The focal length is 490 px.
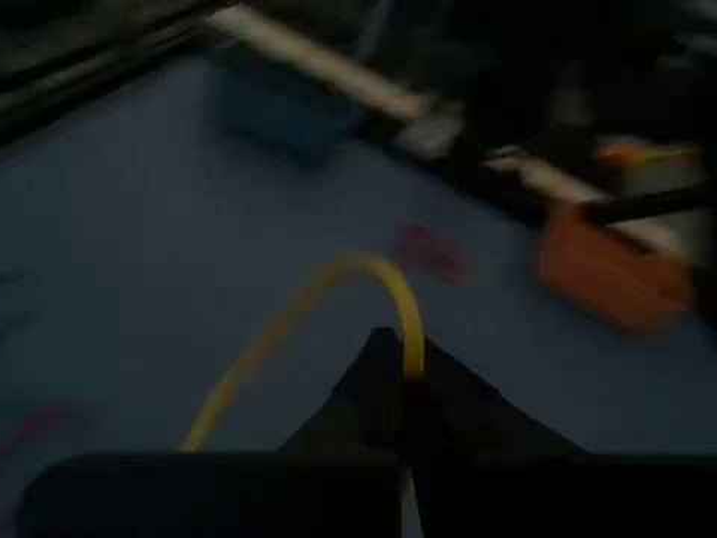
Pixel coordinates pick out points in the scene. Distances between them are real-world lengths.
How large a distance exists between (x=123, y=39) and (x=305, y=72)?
21.1 centimetres

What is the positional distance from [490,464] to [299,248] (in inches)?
15.24

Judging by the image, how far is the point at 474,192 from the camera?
599mm

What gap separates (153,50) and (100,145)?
16.5 cm

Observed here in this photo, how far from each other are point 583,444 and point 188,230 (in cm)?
37.1

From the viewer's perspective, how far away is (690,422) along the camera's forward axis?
0.46 meters

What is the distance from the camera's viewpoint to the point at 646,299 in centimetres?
47.1

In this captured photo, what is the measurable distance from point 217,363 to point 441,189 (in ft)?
1.19

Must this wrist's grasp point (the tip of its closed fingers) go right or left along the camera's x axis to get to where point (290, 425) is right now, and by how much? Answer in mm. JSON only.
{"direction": "left", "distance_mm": 56}

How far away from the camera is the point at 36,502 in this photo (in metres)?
0.04

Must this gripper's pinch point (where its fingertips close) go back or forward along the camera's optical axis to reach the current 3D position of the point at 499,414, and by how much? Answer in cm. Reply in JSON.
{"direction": "back", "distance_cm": 4.1}

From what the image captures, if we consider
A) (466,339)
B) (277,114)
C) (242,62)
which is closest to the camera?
(466,339)

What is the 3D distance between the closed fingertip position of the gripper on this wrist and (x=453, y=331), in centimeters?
33.2

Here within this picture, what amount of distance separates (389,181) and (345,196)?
72 millimetres

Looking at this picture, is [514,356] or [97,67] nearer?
[514,356]

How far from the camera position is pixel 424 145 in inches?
23.52

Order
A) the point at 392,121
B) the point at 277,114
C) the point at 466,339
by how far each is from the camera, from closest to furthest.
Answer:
1. the point at 466,339
2. the point at 277,114
3. the point at 392,121

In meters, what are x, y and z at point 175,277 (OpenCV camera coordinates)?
(-0.138, 0.006, 0.366)

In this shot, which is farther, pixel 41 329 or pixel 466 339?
pixel 466 339

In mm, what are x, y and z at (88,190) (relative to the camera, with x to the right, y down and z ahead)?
(-220, -64, 394)

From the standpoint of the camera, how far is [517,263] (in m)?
0.54

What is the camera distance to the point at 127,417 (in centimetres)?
28.7

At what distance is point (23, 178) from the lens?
379mm

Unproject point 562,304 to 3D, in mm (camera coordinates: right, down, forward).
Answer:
(219, 38, 516)

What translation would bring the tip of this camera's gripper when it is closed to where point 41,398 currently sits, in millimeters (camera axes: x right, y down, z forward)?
(-194, 54, 168)

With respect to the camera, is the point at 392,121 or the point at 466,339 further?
the point at 392,121

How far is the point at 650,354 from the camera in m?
0.51
